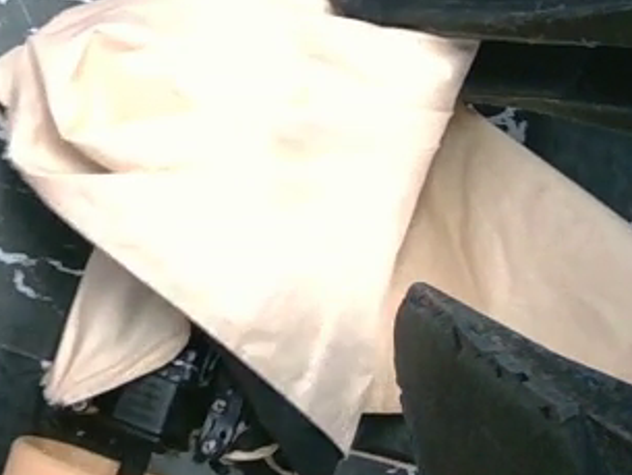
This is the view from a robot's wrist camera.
Which of these two is further from the camera: the spot at pixel (x=260, y=332), the spot at pixel (x=50, y=11)? Answer: spot at pixel (x=50, y=11)
Which of these two is further from the camera: the spot at pixel (x=566, y=245), the spot at pixel (x=162, y=283)? Answer: spot at pixel (x=566, y=245)
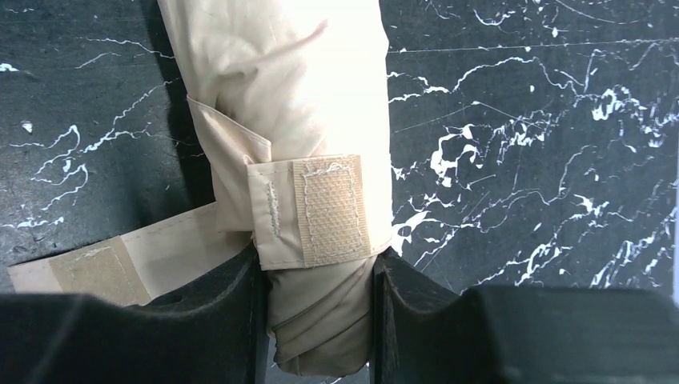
Which of these two is further from the camera: the spot at pixel (x=92, y=102), the spot at pixel (x=640, y=231)? Answer: spot at pixel (x=640, y=231)
Which of these two is further from the camera: the spot at pixel (x=50, y=45), the spot at pixel (x=642, y=160)? Answer: spot at pixel (x=642, y=160)
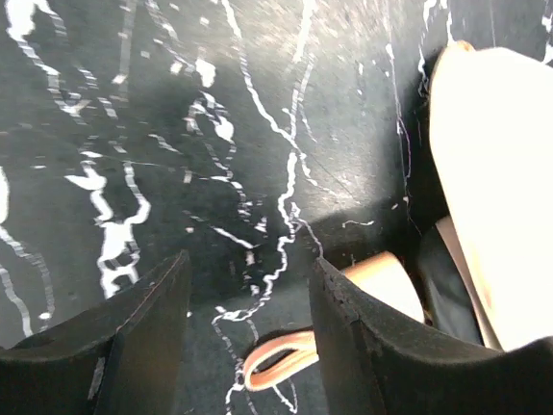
Which of these two is further from the camera: the spot at pixel (x=165, y=353), the spot at pixel (x=242, y=150)? Answer: spot at pixel (x=242, y=150)
